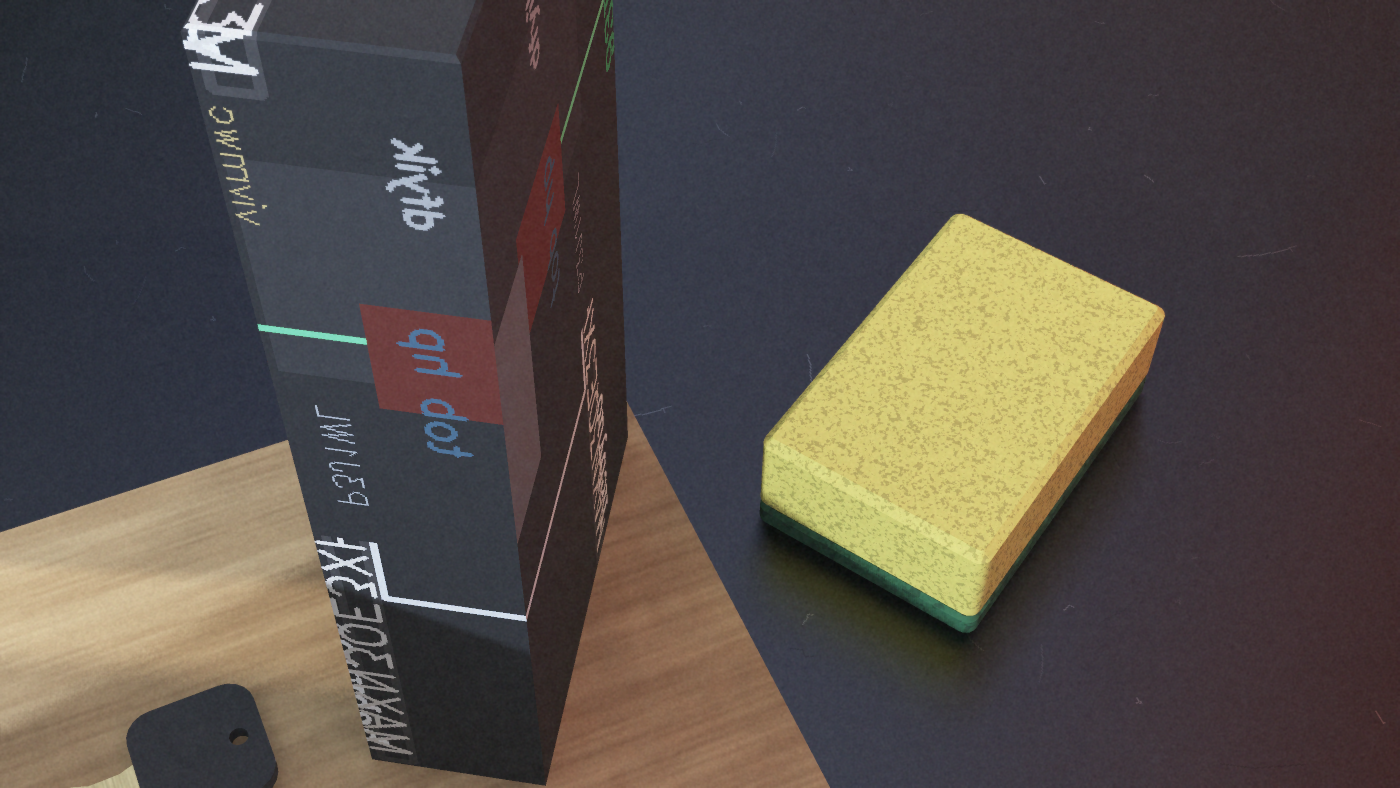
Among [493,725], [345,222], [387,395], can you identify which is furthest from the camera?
[493,725]

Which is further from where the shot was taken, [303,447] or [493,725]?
[493,725]

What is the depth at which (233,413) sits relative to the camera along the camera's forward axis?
0.459 metres

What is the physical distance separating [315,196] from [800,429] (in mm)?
173

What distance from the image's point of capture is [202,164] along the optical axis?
51.2cm

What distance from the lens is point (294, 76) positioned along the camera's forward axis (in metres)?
0.250

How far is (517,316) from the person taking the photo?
0.988 feet

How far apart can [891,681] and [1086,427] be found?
0.233 feet

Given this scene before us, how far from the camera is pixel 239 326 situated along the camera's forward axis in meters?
0.476

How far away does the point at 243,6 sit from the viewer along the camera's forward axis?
0.816 ft

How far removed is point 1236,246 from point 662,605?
18.5 centimetres

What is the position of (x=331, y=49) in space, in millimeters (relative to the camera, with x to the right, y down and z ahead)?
(-47, -44, 245)

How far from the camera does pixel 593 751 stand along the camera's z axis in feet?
1.320

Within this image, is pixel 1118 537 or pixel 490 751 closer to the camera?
pixel 490 751

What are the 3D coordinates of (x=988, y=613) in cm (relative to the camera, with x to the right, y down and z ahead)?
(6.4, 4.9, 42.5)

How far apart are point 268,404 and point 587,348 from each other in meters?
0.119

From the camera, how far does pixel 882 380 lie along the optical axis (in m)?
0.428
